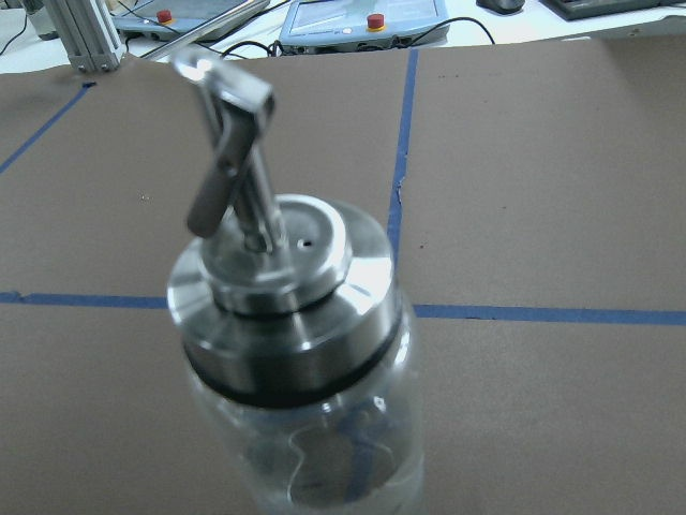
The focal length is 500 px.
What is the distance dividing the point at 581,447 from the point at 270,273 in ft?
0.680

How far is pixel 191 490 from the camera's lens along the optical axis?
0.242 metres

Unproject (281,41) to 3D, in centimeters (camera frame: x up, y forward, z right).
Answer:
(37.3, 86.2, -10.9)

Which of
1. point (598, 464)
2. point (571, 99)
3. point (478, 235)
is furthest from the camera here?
point (571, 99)

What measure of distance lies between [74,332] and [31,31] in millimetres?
1152

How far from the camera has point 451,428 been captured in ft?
0.822

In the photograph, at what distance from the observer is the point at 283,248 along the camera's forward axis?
0.104 metres

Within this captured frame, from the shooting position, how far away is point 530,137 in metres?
0.431

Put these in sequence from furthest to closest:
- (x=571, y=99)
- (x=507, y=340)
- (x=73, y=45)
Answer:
(x=73, y=45)
(x=571, y=99)
(x=507, y=340)

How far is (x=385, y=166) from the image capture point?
1.392 ft

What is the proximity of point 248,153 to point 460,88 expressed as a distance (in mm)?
470

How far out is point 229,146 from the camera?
0.282ft

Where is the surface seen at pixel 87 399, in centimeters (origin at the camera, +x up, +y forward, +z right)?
(-8.3, 28.6, -14.8)

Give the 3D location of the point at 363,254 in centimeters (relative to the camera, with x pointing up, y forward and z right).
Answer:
(0.0, 11.0, 0.4)

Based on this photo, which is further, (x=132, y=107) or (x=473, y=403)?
(x=132, y=107)

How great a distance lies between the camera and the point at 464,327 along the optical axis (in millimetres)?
295

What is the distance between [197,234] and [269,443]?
5.3 cm

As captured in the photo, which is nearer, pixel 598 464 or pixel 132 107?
pixel 598 464

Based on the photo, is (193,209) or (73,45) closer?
(193,209)

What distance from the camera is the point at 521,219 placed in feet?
1.173

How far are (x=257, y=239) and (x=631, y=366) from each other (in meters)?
0.245

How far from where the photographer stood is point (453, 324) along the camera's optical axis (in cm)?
29.7

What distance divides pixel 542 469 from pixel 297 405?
175 millimetres
